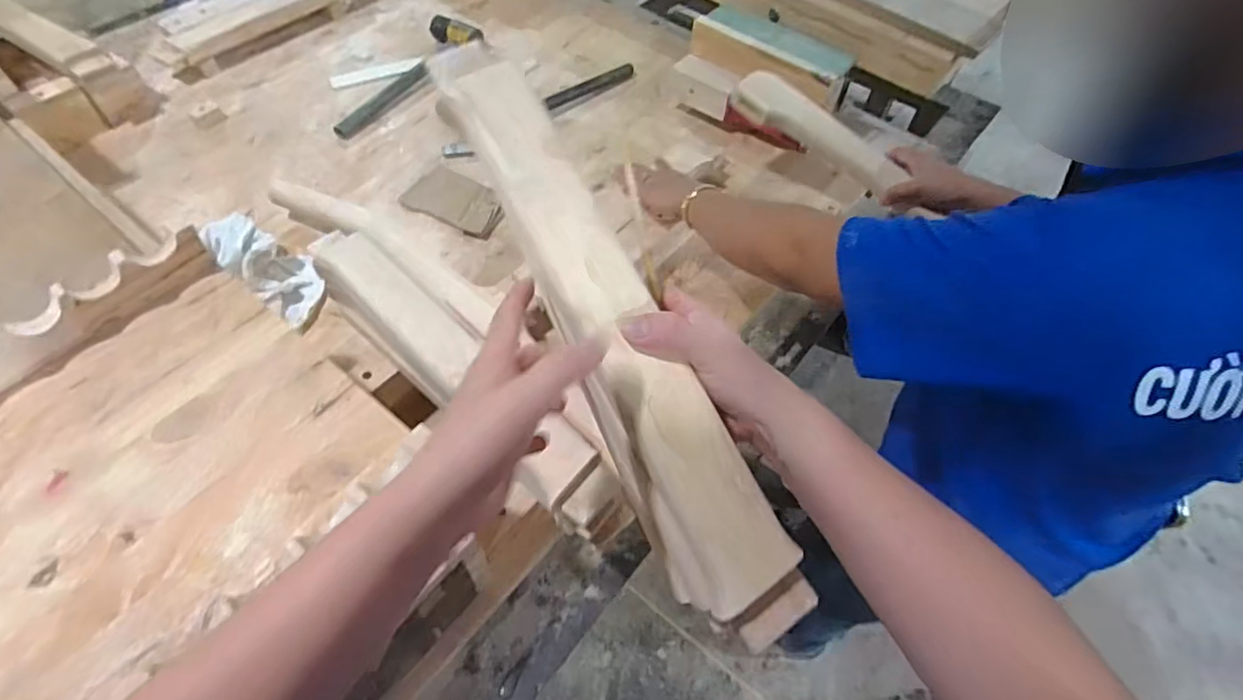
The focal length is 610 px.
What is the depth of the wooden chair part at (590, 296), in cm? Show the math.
Endpoints: (436, 53), (775, 639)
Real size: about 41.8 cm
Size in pixels = sqrt((775 - 436)^2 + (639 - 53)^2) = 677 px
Depth = focal length * real size / size in pixels = 610 * 41.8 / 677 = 37.7 cm
